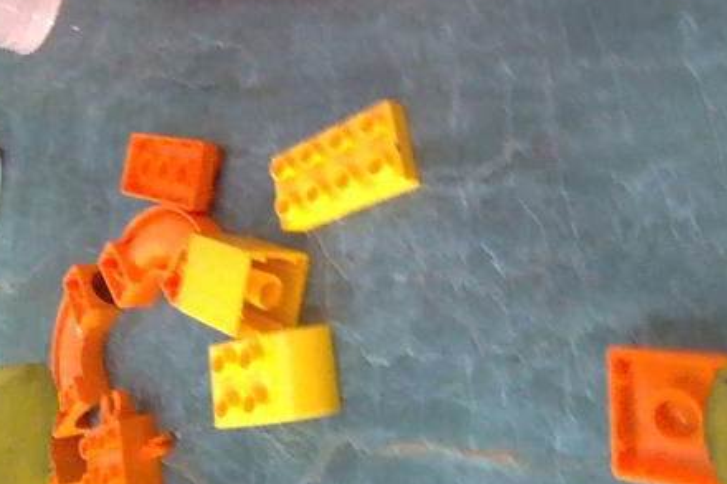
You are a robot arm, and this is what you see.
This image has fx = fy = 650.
Which half of the photo, left or right, would you crop off to get rid of the orange square brick at pixel x=658, y=385? Format: JSON Answer: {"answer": "right"}
Which object has less sideways clearance from the picture's right border, the yellow brick at pixel x=352, y=166 or the orange square brick at pixel x=658, y=385? Format: JSON Answer: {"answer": "the orange square brick"}
